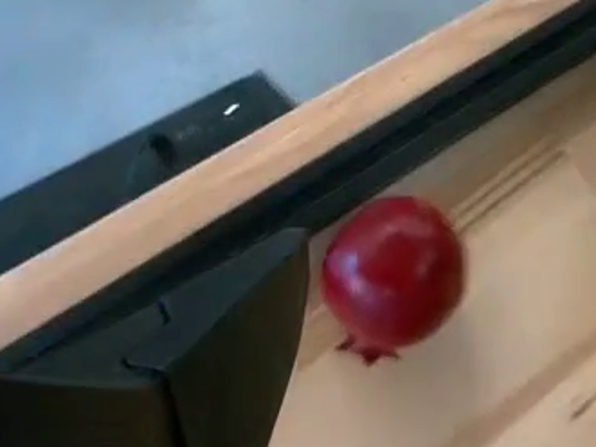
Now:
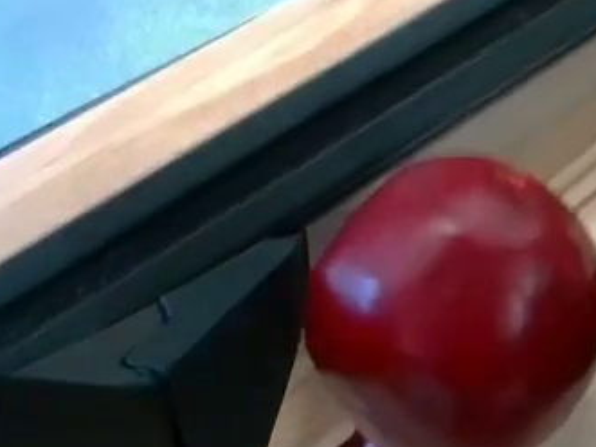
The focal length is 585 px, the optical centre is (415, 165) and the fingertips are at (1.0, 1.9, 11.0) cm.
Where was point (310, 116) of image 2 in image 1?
[322, 180]
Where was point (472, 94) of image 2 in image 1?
[406, 164]
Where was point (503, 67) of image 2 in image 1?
[423, 149]
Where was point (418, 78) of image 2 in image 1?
[377, 156]
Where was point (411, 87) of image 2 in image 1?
[373, 161]
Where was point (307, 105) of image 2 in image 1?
[321, 175]
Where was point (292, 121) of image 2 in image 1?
[313, 184]
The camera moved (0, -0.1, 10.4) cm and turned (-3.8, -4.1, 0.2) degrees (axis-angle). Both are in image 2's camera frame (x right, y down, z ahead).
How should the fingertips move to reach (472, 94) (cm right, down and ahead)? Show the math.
Same point in image 1: (406, 164)
Lens distortion: small
With the camera's turn undone = (406, 164) rotated by (3.8, 4.1, -0.2) degrees = (448, 125)
Disparity in y = 125 − 94 = 31 px
Pixels from centre = 125 − 165 = -40 px
Depth = (focal length × move down − pixels from centre × move ahead) / disparity = (585 × (-0.1) − (-40) × 10.4) / 31 = (-58.5 − (-416)) / 31 = 357.5 / 31 = 11.5 cm
Right of the camera = (x − centre x) × depth / focal length = (472 − 415) × 11.5 / 585 = 1.1 cm
Down from the camera = (y − centre y) × depth / focal length = (94 − 165) × 11.5 / 585 = -1.4 cm
From the fingertips = (right, down, depth) − fingertips = (1.1, -1.4, 11.5) − (1.0, 1.9, 11.0) = (0.1, -3.3, 0.5) cm
Between the fingers? no
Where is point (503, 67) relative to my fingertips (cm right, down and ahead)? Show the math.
Same point in image 1: (423, 149)
Lens distortion: small
With the camera's turn undone = (423, 149) rotated by (3.8, 4.1, -0.2) degrees = (465, 110)
Disparity in y = 110 − 67 = 43 px
Pixels from centre = 110 − 165 = -55 px
Depth = (focal length × move down − pixels from centre × move ahead) / disparity = (585 × (-0.1) − (-55) × 10.4) / 43 = (-58.5 − (-572)) / 43 = 513.5 / 43 = 11.9 cm
Right of the camera = (x − centre x) × depth / focal length = (503 − 415) × 11.9 / 585 = 1.8 cm
Down from the camera = (y − centre y) × depth / focal length = (67 − 165) × 11.9 / 585 = -2.0 cm
From the fingertips = (right, down, depth) − fingertips = (1.8, -2.0, 11.9) − (1.0, 1.9, 11.0) = (0.8, -3.9, 0.9) cm
Between the fingers? no
